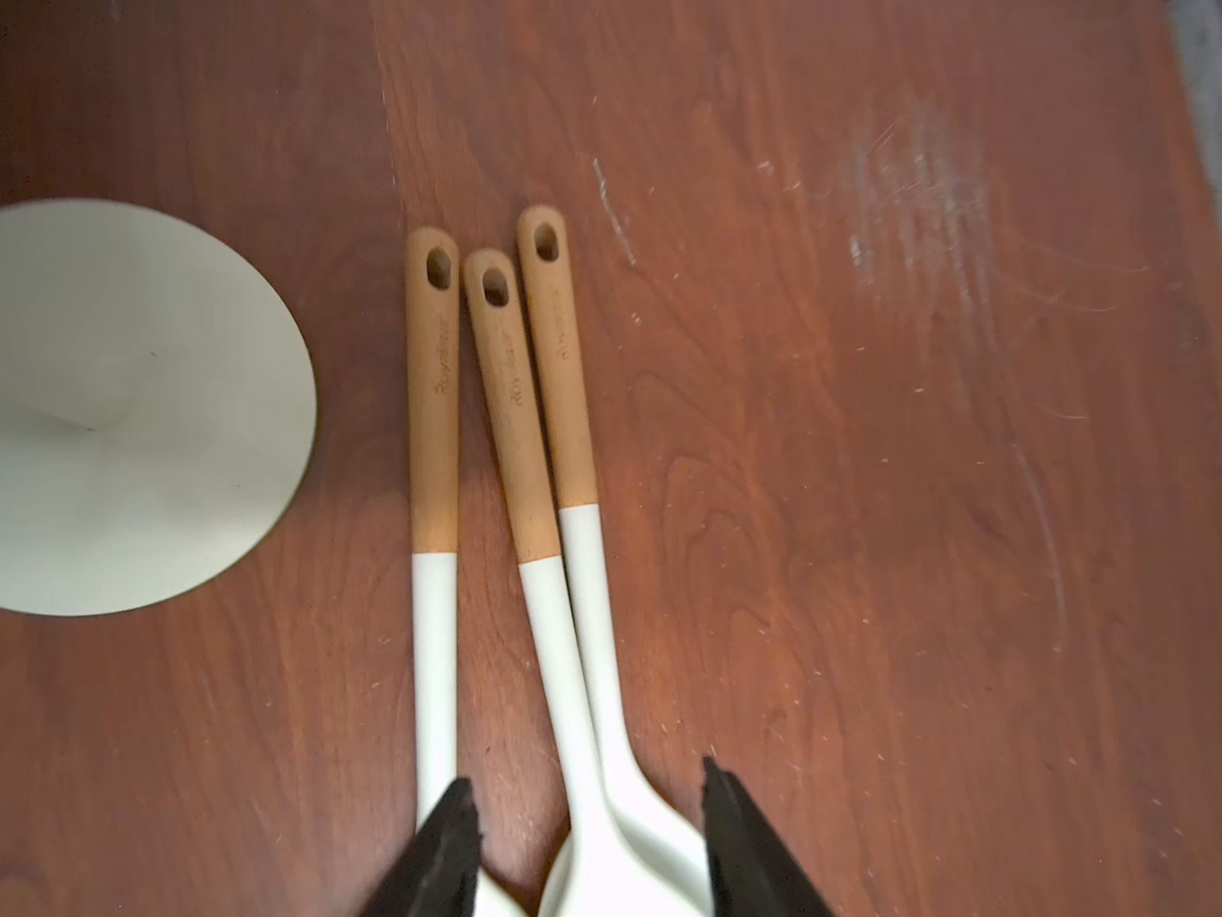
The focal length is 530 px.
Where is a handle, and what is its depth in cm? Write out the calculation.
Pixel: (490, 272)
Endpoints: (483, 250), (541, 558)
Apparent size = sqrt((541 - 483)^2 + (558 - 250)^2) = 313 px
Actual size: about 12.4 cm
Depth = focal length * actual size / apparent size = 530 * 12.4 / 313 = 21.0 cm
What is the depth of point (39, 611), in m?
0.186
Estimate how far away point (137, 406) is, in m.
0.199
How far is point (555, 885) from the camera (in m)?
0.211
